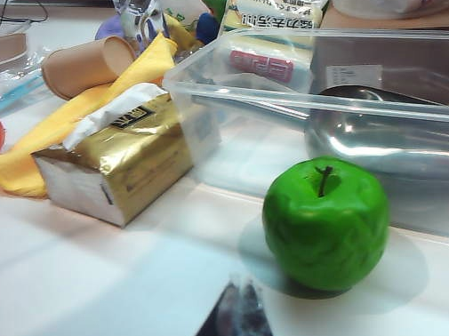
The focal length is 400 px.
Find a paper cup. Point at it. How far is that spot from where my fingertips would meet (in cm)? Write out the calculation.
Where the fingertips would meet: pixel (241, 298), depth ≈ 11.1 cm
Paper cup: pixel (73, 69), depth ≈ 50.9 cm
Ahead = object depth − fingertip depth = 50.9 − 11.1 = 39.8 cm
Right of the fingertips ≈ -24.4 cm
Down from the fingertips ≈ -12.7 cm
Straight-line distance = √(ahead² + right² + down²) = √(39.8² + (-24.4)² + (-12.7)²) = 48.4 cm
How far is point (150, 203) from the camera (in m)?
0.35
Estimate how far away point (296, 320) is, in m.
0.25
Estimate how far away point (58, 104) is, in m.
0.56
